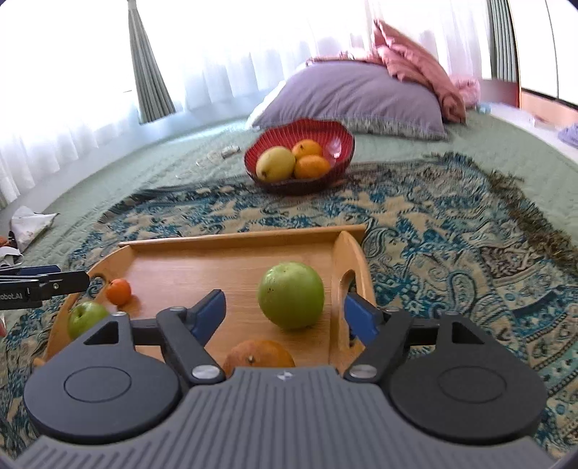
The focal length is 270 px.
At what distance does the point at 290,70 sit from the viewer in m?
1.369

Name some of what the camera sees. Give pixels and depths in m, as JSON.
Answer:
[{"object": "small mandarin", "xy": [118, 291], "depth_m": 0.277}, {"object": "orange", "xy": [258, 355], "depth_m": 0.163}, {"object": "big green apple", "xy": [291, 295], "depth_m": 0.207}, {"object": "red bowl", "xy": [300, 153], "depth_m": 0.511}, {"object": "wooden tray", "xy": [202, 267], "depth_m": 0.329}]

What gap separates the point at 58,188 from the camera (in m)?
0.974

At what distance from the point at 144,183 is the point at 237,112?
104.4cm

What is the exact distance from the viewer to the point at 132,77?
4.282ft

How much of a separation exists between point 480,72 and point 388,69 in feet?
2.979

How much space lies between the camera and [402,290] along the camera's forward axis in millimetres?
245

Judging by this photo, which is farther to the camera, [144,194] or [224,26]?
[224,26]

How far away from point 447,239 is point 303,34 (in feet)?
4.782

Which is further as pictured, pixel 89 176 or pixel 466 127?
pixel 89 176

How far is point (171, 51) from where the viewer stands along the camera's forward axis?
1356mm

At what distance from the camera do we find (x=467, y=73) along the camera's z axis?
3.586ft

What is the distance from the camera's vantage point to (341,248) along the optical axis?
0.965 feet

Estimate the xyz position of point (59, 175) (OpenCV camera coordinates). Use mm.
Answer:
(-1146, -278, 971)

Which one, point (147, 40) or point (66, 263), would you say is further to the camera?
point (147, 40)

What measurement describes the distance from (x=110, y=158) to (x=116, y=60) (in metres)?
0.685

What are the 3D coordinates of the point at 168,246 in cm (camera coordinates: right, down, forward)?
(-17.3, 2.4, 36.7)

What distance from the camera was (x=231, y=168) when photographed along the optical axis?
2.252ft
